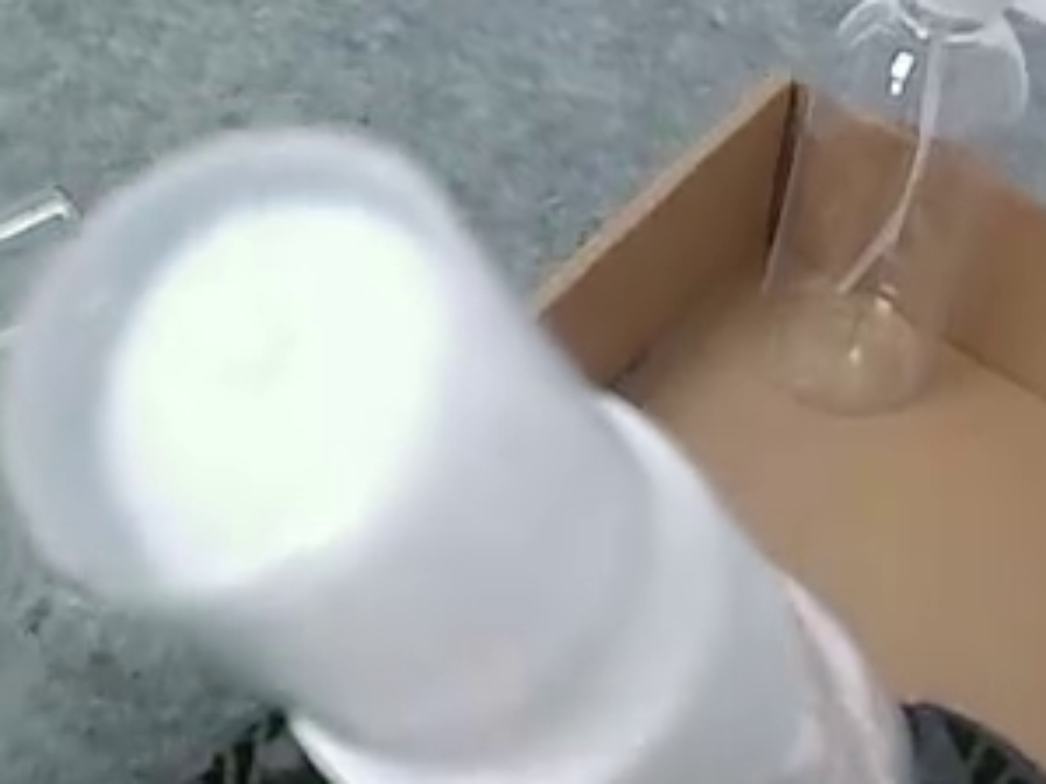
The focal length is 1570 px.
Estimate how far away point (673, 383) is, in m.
0.38
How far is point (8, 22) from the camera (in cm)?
43.5
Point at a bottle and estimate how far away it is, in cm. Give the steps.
Position in the image: (925, 78)
Endpoints: (828, 64), (1006, 125)
Size in the image = √((1006 − 828)² + (125 − 64)²) = 188 px
Real size ≈ 3.8 cm
Distance = focal length × real size / size in the image = 1570 × 3.8 / 188 = 31.7 cm
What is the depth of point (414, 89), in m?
0.43
